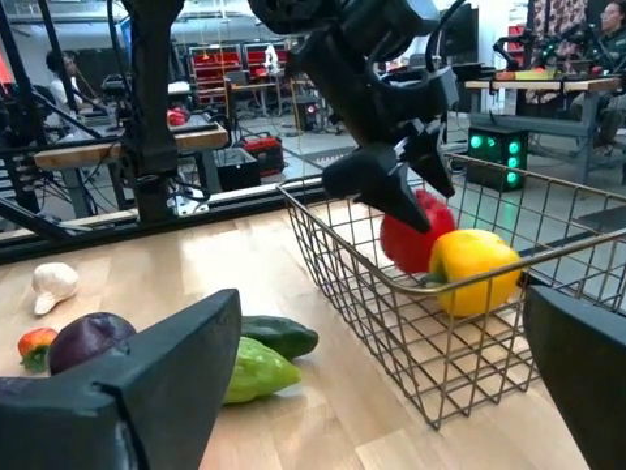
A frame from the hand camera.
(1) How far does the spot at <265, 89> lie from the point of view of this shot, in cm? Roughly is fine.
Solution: 492
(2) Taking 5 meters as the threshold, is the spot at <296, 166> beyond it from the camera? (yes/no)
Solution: no
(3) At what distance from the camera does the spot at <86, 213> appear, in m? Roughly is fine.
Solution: 1.96
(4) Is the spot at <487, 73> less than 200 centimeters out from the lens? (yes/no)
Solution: no
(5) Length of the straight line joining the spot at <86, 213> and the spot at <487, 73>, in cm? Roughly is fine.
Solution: 287
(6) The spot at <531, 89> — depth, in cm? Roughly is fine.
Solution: 268
